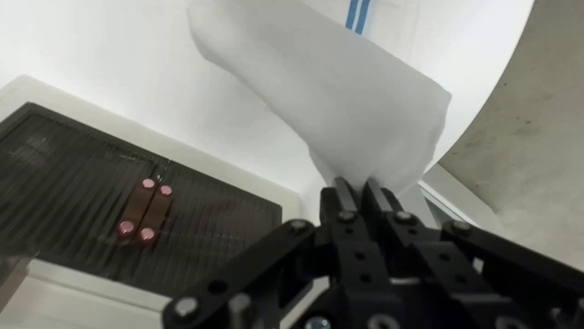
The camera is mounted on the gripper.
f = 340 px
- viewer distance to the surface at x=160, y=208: 0.442 m
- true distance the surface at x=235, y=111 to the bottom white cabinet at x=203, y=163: 0.103 m
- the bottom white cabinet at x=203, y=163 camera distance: 0.551 m
